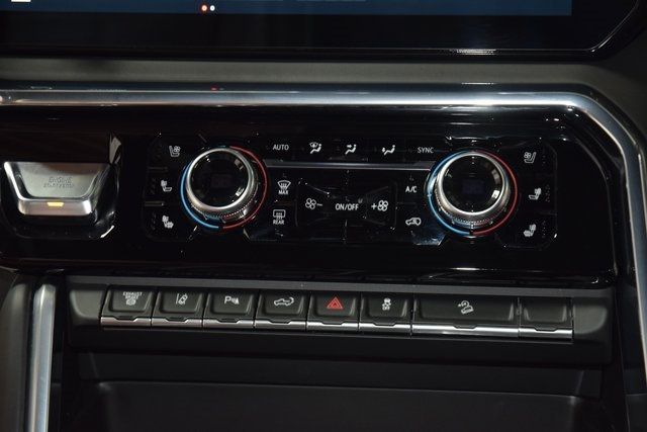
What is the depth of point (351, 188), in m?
0.66
